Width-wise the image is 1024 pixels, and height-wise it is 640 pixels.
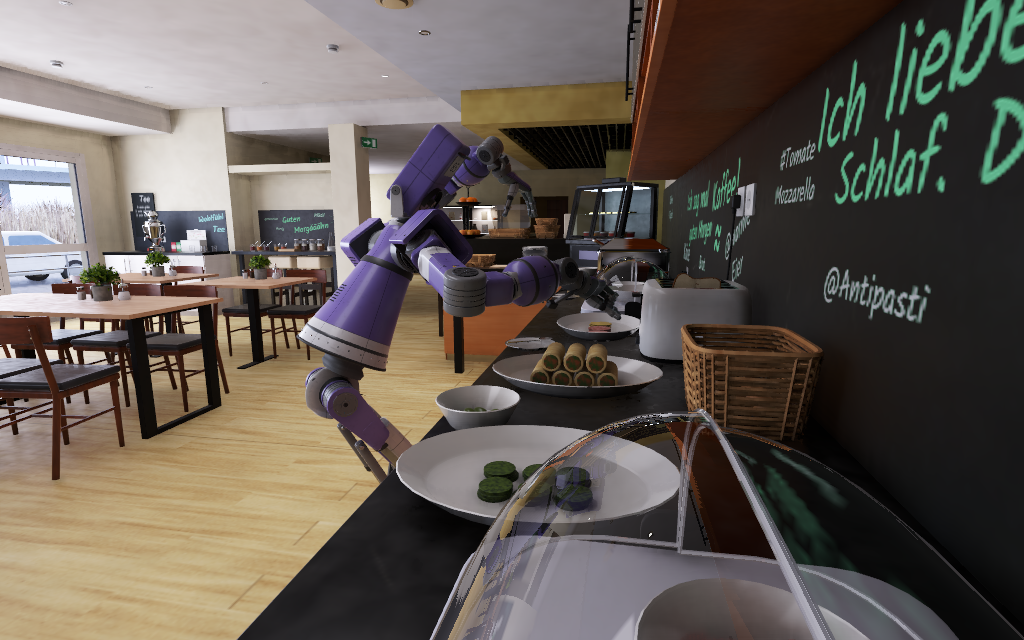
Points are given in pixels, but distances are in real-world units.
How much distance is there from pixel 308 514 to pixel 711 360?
209.7cm

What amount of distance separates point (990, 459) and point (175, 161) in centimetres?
937.7

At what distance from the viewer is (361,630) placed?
1.503 ft

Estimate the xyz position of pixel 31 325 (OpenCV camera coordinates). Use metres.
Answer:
(-2.321, 0.027, 2.565)

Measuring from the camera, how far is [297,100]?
7.143 m

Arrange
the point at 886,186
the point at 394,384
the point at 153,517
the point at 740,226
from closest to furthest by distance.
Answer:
the point at 886,186
the point at 740,226
the point at 153,517
the point at 394,384

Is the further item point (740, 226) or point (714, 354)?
point (740, 226)

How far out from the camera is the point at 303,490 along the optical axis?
8.416 ft

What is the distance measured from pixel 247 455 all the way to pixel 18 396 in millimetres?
1126

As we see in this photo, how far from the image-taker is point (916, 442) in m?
0.630

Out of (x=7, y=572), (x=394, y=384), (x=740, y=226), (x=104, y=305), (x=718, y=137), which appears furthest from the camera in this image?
(x=394, y=384)

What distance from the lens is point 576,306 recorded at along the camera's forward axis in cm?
229.3

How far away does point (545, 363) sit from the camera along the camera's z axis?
1.101 m

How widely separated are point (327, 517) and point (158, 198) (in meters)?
7.666

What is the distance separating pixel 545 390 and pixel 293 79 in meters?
6.399

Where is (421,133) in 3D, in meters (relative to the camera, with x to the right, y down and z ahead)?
(-1.331, -2.742, 7.808)

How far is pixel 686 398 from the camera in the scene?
1.022 m

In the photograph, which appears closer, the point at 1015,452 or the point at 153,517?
the point at 1015,452

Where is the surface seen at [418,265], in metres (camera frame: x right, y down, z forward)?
(-0.233, -0.136, 1.323)

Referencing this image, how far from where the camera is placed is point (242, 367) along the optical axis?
477.6 centimetres

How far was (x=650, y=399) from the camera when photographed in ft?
3.487

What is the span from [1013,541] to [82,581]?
256.9cm

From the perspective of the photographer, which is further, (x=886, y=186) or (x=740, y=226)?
(x=740, y=226)
